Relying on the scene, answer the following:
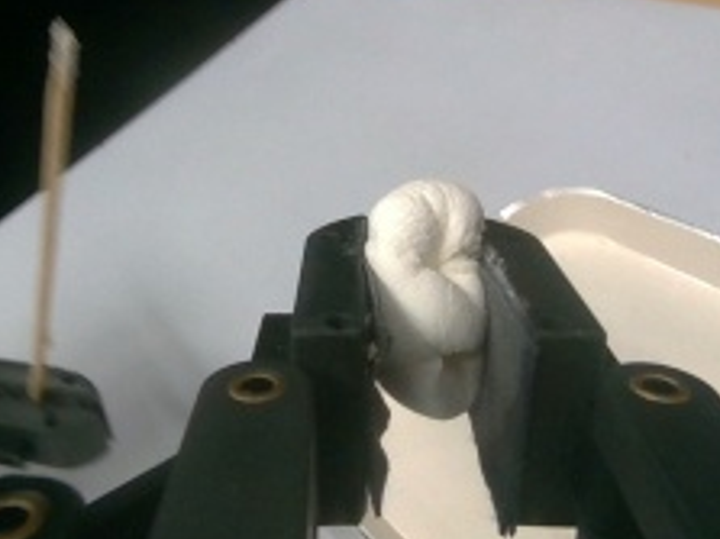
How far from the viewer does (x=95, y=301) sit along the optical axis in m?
0.379

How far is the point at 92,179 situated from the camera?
1.546ft

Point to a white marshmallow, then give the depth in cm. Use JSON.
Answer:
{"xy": [431, 295], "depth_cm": 9.0}

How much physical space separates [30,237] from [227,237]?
165 mm

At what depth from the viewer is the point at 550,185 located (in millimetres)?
306

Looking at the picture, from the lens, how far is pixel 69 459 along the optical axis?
0.633ft

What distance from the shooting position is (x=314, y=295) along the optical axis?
0.278 ft

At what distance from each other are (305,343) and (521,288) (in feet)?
0.086

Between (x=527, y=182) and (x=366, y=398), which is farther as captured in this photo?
(x=527, y=182)

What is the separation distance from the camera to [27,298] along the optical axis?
0.406m

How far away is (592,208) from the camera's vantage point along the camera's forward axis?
10.65 inches

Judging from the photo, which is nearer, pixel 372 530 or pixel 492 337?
pixel 492 337

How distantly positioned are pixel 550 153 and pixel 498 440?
25.3cm

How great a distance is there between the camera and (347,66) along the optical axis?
43.7cm

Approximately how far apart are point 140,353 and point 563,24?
0.918 ft

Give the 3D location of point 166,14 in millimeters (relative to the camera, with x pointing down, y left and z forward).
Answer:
(-379, 287, 1021)

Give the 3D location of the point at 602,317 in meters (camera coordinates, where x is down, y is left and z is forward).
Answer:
(0.017, -0.086, 0.253)

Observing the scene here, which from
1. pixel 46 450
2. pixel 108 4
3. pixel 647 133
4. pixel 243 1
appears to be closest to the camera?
pixel 46 450
